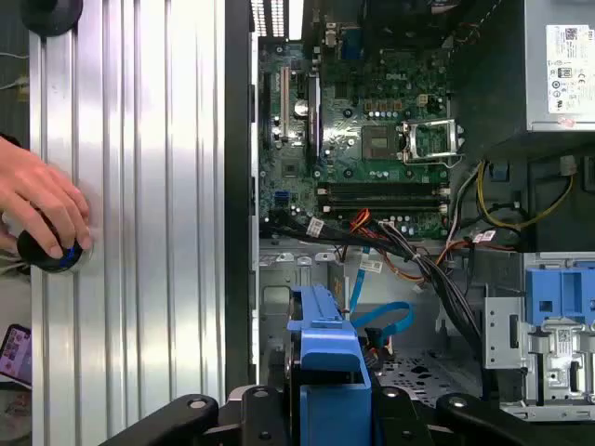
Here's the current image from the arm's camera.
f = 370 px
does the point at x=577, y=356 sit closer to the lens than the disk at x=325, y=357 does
No

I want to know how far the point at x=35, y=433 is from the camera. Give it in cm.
Approx. 46.4 centimeters

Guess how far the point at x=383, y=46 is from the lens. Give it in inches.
Approx. 17.2 inches

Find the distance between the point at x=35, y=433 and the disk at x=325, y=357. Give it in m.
Approx. 0.538 meters

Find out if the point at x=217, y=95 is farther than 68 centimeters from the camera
No

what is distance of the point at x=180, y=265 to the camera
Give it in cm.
Approx. 47.0 centimeters

